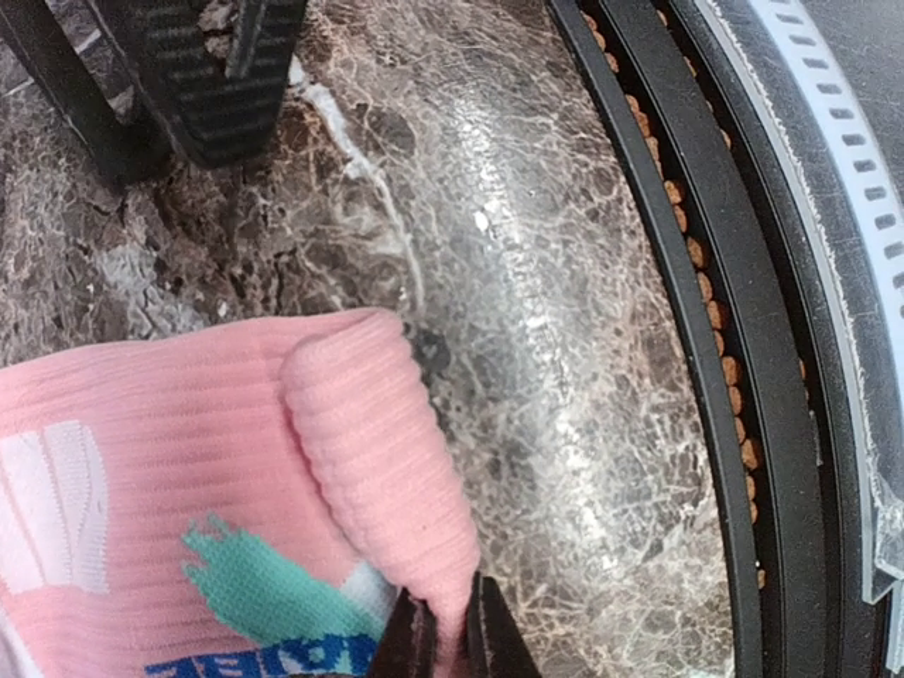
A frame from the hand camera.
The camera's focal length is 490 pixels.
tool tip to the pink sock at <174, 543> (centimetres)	5.9
